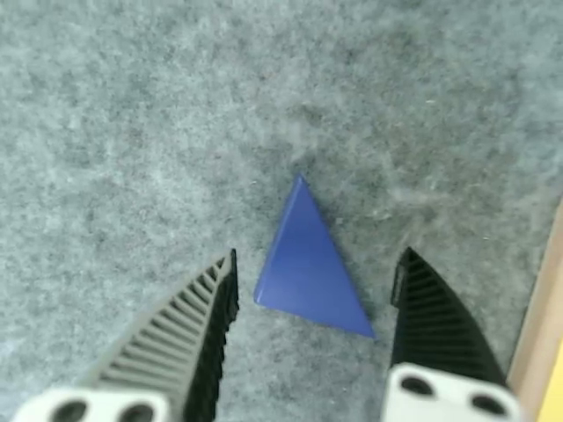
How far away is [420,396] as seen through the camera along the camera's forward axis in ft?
0.25

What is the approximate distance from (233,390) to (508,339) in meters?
0.11

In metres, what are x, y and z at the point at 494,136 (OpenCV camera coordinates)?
(0.078, -0.027, 0.145)

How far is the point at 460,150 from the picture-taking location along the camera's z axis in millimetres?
145

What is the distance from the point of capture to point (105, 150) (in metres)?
0.14

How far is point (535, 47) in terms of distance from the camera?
139mm

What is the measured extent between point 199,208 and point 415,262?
0.08 m

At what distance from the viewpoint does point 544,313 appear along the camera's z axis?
154 mm

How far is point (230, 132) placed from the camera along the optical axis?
13.9cm

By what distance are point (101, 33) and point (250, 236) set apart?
3.33 inches

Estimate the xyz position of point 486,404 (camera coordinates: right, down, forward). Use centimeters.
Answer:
(3.8, 3.6, 7.4)

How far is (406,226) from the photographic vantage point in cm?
15.0

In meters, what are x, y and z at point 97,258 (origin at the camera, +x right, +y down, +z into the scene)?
(-0.067, 0.017, 0.146)

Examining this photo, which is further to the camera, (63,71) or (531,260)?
(531,260)

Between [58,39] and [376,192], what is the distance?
0.395 feet

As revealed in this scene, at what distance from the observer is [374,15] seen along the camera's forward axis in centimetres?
13.4

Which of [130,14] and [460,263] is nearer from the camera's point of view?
[130,14]

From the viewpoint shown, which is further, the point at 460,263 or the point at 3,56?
the point at 460,263

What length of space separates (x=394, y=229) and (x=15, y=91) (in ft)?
0.46

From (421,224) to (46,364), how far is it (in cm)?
15.4

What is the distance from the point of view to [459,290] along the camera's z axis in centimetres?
15.7
